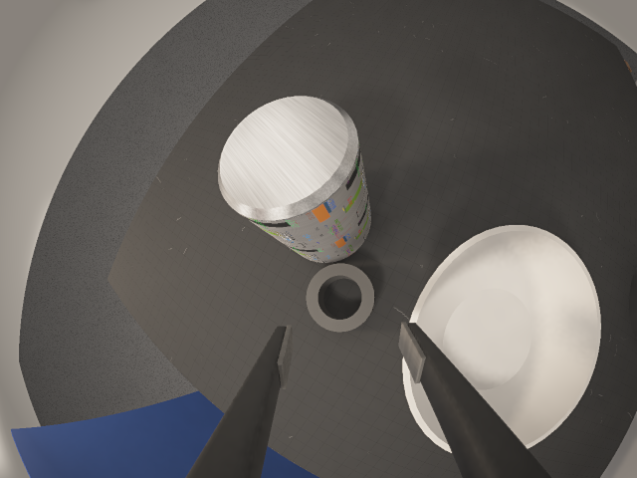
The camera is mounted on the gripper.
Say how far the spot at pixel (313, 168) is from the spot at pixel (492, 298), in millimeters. 166
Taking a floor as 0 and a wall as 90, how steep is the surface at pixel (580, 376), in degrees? 66
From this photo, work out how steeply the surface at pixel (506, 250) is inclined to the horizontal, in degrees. 60
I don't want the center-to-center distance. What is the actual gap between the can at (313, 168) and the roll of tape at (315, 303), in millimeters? 5
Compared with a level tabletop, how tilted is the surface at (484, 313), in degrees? 0
